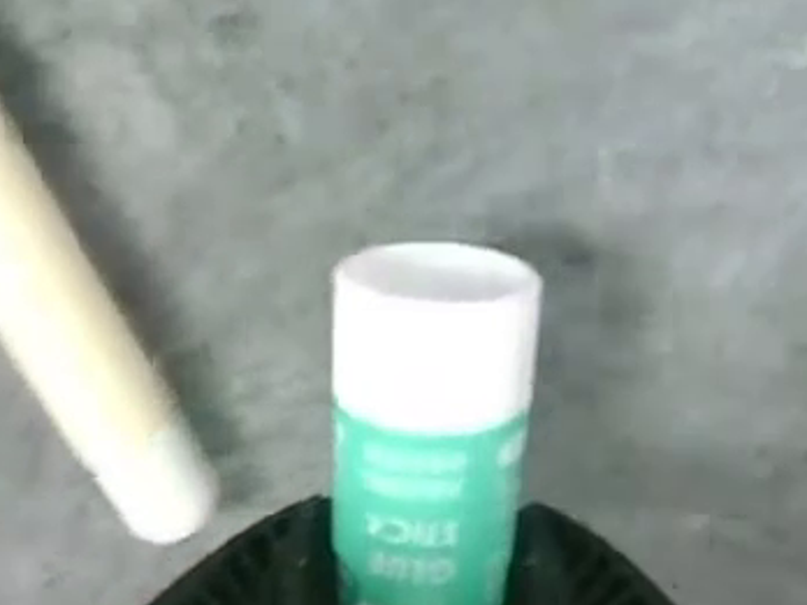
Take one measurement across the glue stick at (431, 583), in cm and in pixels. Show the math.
Real size ≈ 1.9 cm
Endpoints: (339, 581), (504, 586)
Apparent size = √((504 - 339)² + (586 - 581)²) = 165 px
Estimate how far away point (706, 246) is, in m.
0.13
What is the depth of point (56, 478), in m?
0.14
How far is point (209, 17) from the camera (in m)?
0.12
